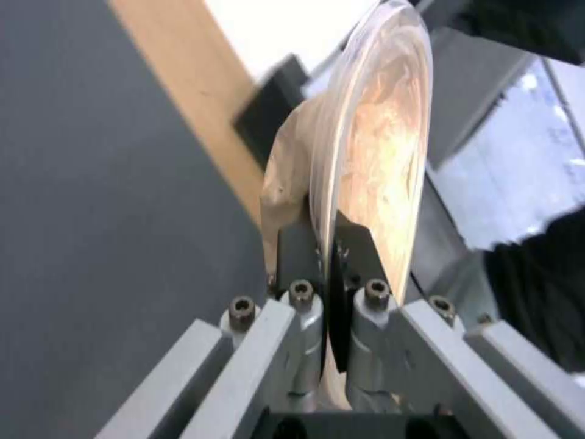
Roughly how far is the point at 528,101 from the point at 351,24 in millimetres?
2162

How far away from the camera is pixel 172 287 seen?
25.1cm

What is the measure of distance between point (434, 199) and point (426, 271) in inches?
21.42

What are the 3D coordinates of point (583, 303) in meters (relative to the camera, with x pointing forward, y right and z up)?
(0.787, 0.784, -0.168)

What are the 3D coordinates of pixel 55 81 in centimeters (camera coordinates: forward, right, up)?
(24.9, -20.1, 8.9)

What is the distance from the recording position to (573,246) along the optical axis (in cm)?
83.2

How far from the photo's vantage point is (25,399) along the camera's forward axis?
159mm

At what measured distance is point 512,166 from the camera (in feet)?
7.090

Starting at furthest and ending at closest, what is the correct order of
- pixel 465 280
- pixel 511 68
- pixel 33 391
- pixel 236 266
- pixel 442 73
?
pixel 442 73, pixel 511 68, pixel 465 280, pixel 236 266, pixel 33 391

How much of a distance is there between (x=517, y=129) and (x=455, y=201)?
544mm

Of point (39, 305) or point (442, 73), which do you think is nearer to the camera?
point (39, 305)

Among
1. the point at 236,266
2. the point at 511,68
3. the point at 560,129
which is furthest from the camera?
the point at 560,129

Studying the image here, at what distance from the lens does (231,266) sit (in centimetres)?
31.5

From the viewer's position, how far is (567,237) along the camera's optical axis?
85.8cm

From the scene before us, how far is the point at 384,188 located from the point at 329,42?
0.374 meters

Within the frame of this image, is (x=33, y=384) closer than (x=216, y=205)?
Yes

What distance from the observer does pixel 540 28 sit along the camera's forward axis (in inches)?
17.50

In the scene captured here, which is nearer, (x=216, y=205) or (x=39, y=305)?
(x=39, y=305)

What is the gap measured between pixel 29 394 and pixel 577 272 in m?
1.130

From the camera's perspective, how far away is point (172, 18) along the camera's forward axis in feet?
1.363

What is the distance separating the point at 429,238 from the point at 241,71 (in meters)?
2.452

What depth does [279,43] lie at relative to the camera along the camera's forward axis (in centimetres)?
51.1

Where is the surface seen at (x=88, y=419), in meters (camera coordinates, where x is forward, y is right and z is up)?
(0.175, -0.121, -0.089)
